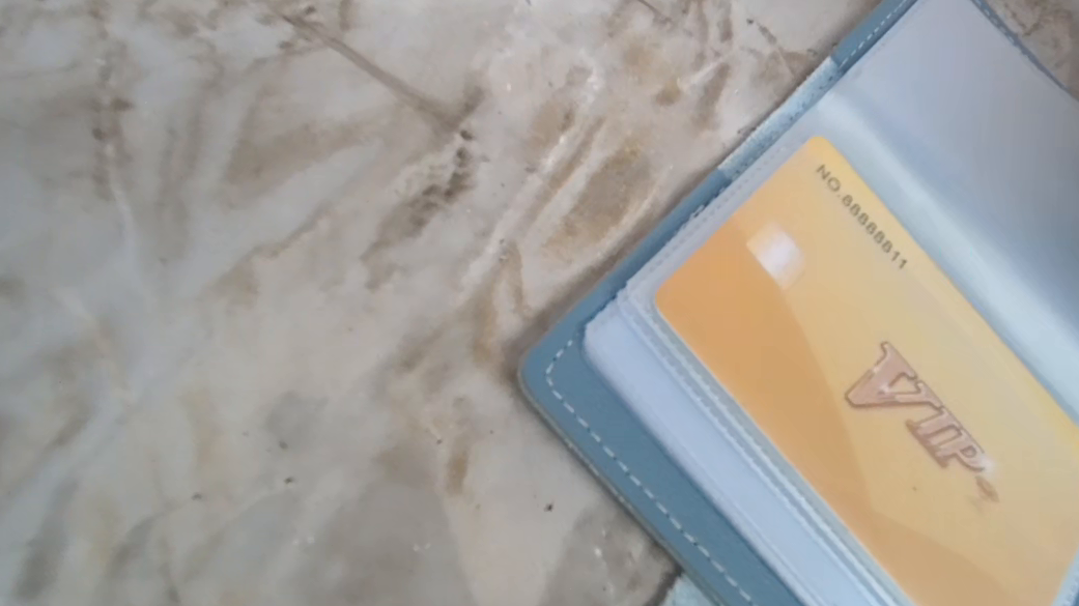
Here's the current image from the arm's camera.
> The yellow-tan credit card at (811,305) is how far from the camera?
It's roughly 12.7 cm from the lens.
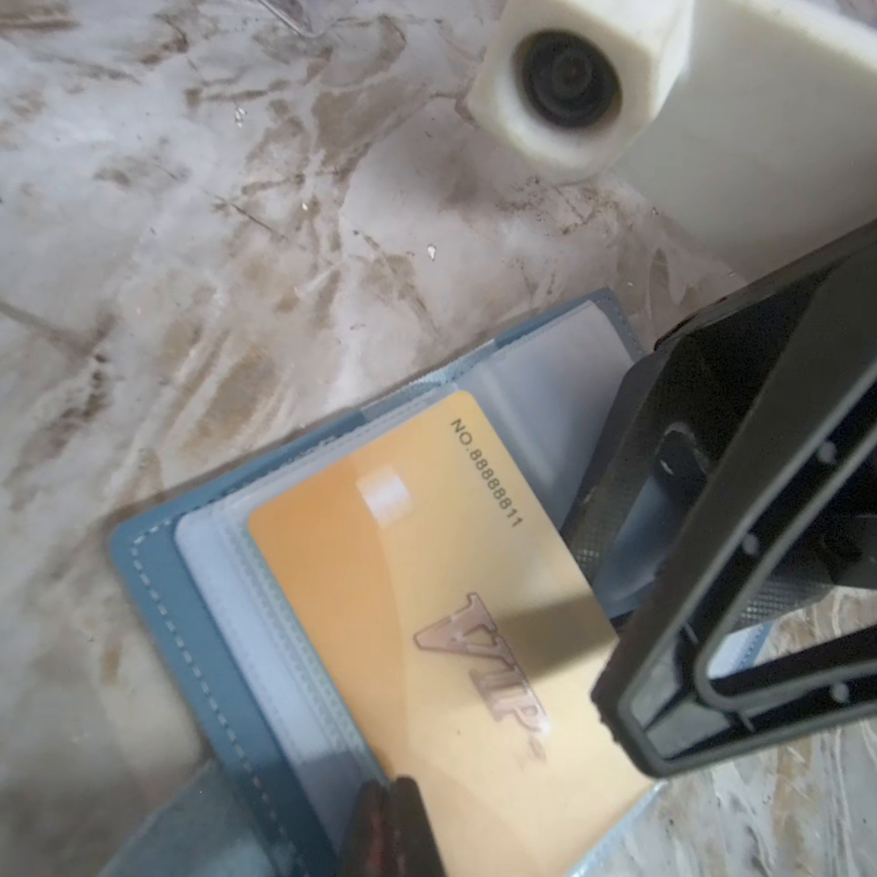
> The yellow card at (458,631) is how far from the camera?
It's roughly 10.5 cm from the lens.
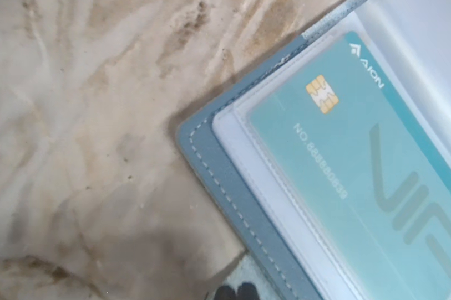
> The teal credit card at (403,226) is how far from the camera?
It's roughly 12.6 cm from the lens.
